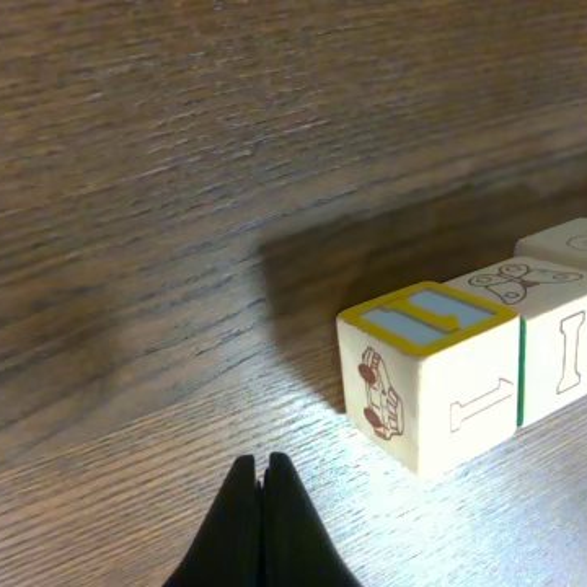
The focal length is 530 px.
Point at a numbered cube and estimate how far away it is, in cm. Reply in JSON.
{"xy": [431, 336], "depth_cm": 11.1}
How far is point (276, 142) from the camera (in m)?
0.110
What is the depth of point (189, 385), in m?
0.116
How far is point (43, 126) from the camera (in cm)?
9.1
